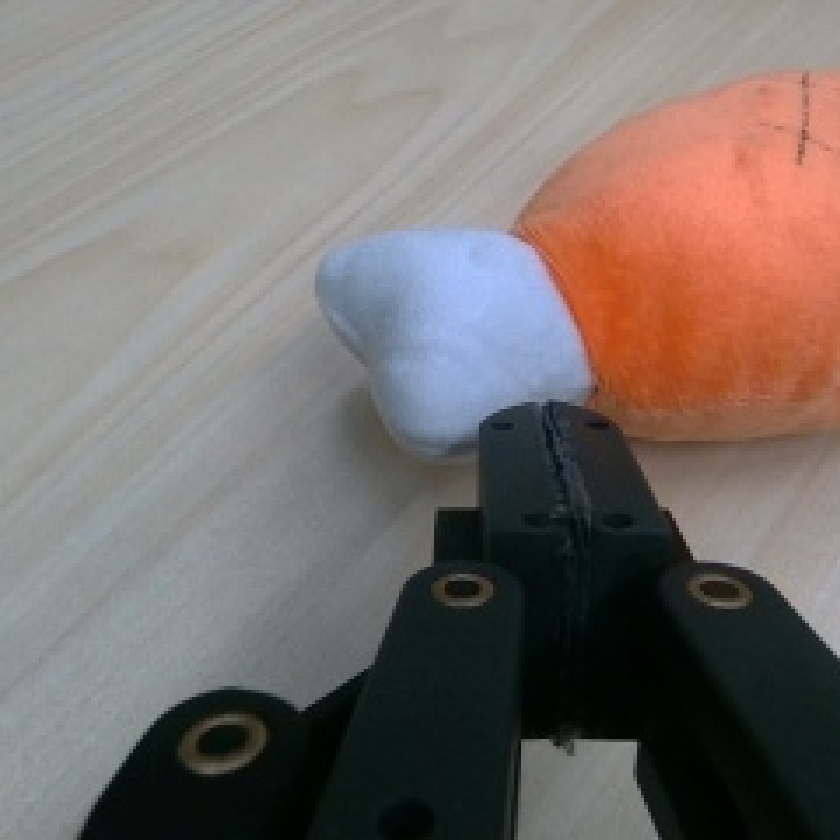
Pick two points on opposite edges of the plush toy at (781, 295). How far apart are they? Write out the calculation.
Actual span ≈ 6.2 cm
Edges: (714, 93), (826, 428)
Span in the image = √((826 - 714)² + (428 - 93)²) = 353 px
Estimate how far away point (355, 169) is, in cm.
18.9
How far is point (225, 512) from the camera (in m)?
0.145
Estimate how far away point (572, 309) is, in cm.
12.3
